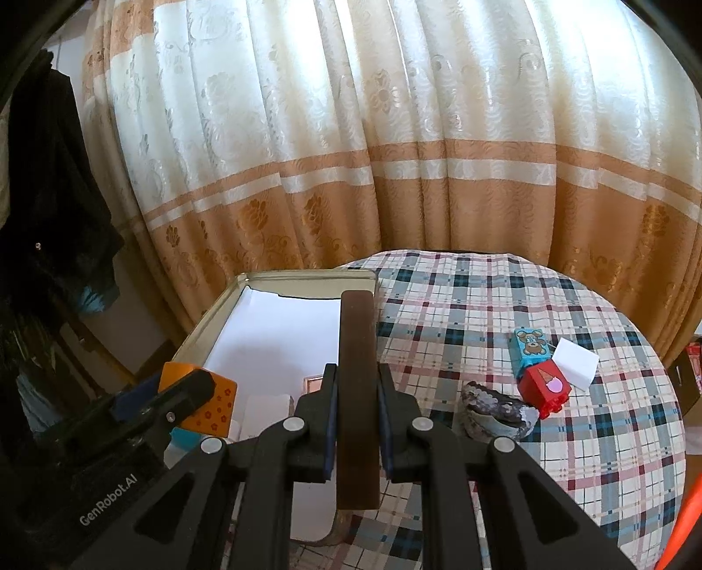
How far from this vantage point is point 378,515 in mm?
152

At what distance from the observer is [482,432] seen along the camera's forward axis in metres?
0.165

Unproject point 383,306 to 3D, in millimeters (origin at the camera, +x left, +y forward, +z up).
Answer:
(-38, 349, -5)

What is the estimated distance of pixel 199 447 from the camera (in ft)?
0.200

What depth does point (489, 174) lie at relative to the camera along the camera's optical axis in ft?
1.172

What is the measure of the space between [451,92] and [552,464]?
1.551 ft

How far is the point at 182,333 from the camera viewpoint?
114.6 centimetres

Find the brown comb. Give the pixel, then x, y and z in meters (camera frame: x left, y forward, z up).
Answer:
[357,386], at (-0.001, 0.103, -0.033)

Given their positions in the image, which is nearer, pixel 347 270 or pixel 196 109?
pixel 347 270

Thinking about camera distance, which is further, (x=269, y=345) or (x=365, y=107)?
(x=365, y=107)

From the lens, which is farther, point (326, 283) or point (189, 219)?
point (189, 219)

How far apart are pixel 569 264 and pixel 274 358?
1.705 ft

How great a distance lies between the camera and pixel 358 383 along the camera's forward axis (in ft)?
0.338

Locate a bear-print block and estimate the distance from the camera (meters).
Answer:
(531, 347), 0.210 meters

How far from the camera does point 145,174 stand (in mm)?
611

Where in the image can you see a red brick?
(546, 388)

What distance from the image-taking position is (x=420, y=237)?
1.590 feet

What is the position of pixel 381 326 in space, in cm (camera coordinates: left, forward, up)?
(-3.3, 31.9, -2.9)

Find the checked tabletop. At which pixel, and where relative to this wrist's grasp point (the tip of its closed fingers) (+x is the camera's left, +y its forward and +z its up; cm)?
[482, 307], offset (-15.9, 18.0, 3.0)

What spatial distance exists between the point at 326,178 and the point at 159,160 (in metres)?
0.586

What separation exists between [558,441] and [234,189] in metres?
0.712
